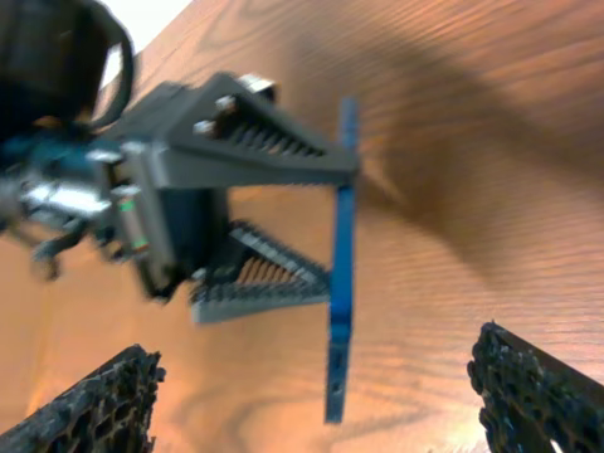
Compare the depth of pixel x=222, y=418 and pixel x=111, y=176. Which is farther?
A: pixel x=111, y=176
B: pixel x=222, y=418
B
At what distance from the camera does pixel x=8, y=394 appear?
A: 153.1 centimeters
B: 71.1 centimeters
B
Distance of pixel x=500, y=25 from the lens?
A: 135.9 centimeters
B: 27.1 centimeters
C: 46.4 centimeters
D: 79.4 centimeters
B
